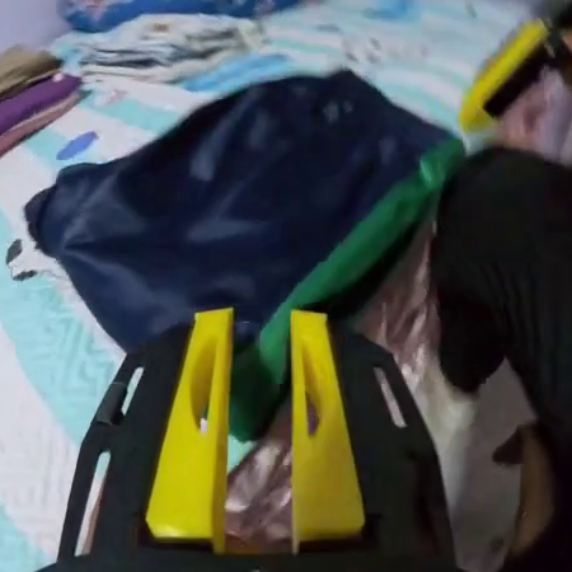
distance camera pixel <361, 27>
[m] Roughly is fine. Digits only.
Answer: 1.23
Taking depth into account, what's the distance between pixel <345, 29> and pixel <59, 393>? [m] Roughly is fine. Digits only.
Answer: 1.49
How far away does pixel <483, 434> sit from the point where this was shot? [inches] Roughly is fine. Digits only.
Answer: 44
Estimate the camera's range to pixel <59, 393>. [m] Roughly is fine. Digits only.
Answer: 0.36
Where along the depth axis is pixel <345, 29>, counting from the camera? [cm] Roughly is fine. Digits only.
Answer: 120
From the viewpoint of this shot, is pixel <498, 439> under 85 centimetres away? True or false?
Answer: False
